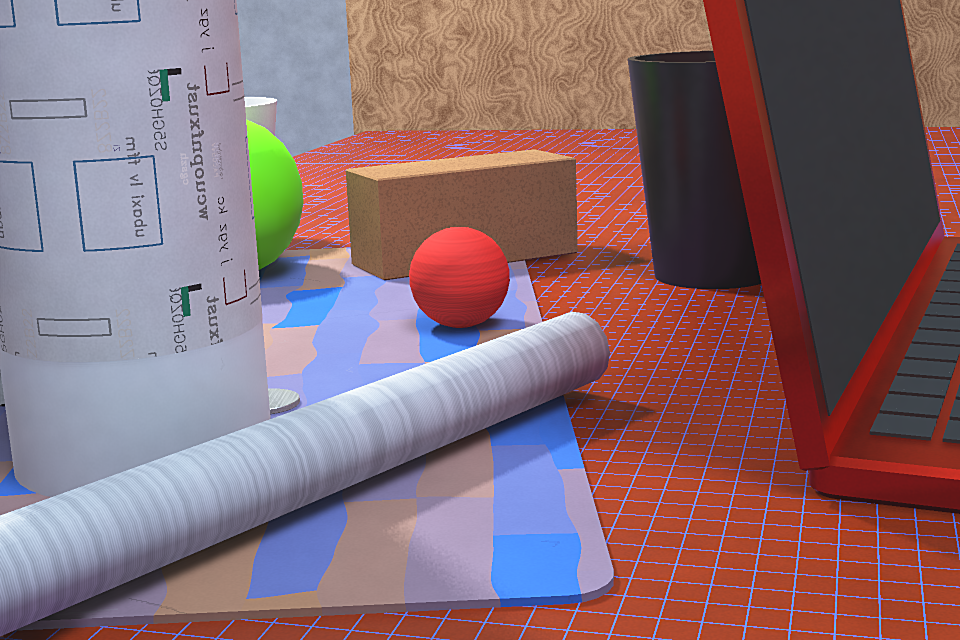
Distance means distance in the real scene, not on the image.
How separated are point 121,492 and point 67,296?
0.070 m

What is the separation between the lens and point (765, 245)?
1.132 feet

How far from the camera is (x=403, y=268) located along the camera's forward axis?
0.623 meters

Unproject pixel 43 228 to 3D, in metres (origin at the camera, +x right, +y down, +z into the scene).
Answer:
(-0.114, -0.024, 0.351)

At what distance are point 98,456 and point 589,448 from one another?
0.141 meters

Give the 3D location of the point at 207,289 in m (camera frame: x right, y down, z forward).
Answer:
(-0.075, -0.008, 0.367)

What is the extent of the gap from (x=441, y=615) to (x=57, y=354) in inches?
5.24

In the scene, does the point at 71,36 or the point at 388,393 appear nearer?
the point at 71,36

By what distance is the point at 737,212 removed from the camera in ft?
1.891

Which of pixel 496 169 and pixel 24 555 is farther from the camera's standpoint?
pixel 496 169

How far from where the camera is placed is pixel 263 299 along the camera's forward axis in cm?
59.4

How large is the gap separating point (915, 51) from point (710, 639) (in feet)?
2.990

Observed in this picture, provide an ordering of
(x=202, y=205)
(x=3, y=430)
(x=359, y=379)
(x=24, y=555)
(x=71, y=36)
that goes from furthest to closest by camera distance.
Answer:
(x=359, y=379) → (x=3, y=430) → (x=202, y=205) → (x=71, y=36) → (x=24, y=555)

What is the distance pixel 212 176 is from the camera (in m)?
0.363

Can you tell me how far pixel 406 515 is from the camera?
35.1 centimetres

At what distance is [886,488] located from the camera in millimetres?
348

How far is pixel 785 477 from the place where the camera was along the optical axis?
0.372m

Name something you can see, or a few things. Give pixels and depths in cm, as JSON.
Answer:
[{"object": "ball", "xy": [459, 277], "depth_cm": 51.1}, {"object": "box", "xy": [462, 195], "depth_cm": 62.9}]
